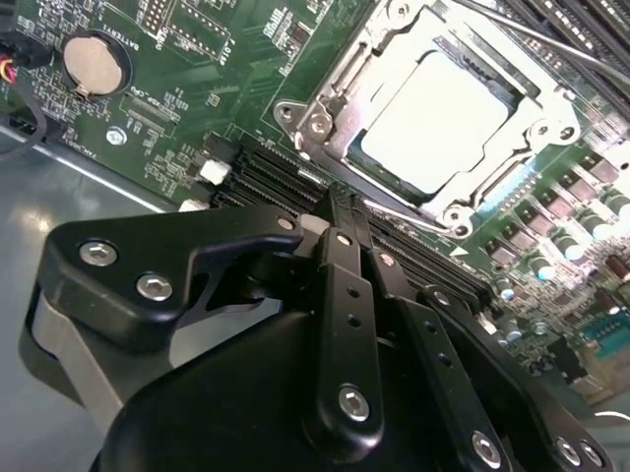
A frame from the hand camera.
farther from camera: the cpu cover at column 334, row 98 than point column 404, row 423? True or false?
true
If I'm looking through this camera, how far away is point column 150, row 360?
6.8 cm
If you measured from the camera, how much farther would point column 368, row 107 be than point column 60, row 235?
7.0 cm
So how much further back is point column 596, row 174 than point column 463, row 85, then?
2.3 cm
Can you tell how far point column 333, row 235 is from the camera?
11.9 cm
